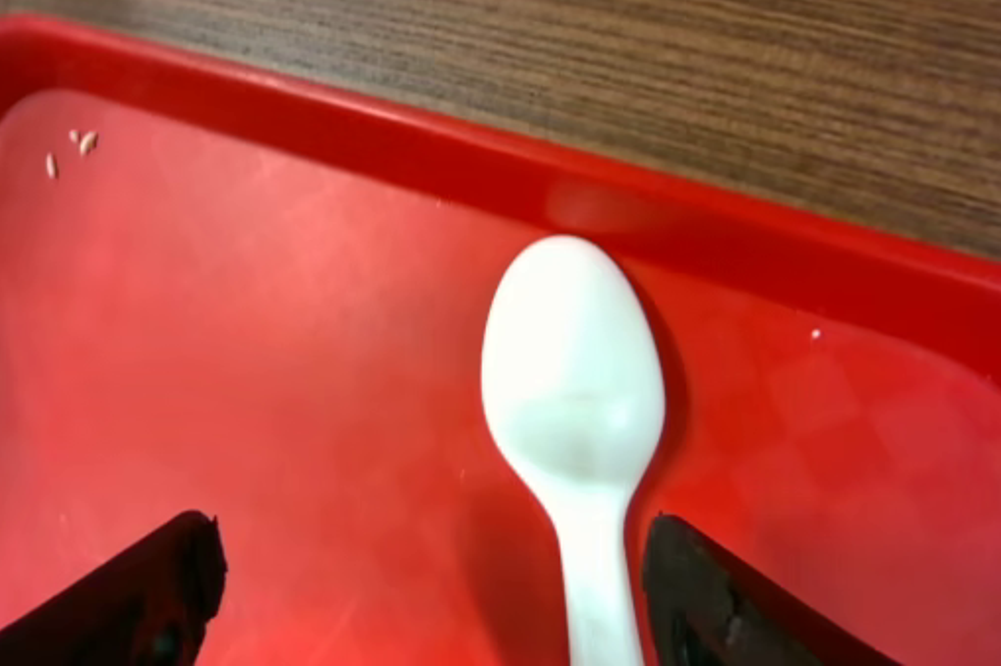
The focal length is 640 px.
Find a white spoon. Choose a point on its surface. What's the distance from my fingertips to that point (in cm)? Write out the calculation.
Where the fingertips would meet: at (427, 544), depth ~ 9.5 cm
White spoon: at (573, 372), depth ~ 12.1 cm
Forward = object depth - fingertip depth = 12.1 - 9.5 = 2.6 cm
Right of the fingertips ~ 2.8 cm
Down from the fingertips ~ -2.3 cm
Distance = sqrt(forward**2 + right**2 + down**2) = sqrt(2.6**2 + 2.8**2 + (-2.3)**2) = 4.5 cm
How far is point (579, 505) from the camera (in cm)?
12.1
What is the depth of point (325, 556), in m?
0.146
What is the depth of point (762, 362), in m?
0.117
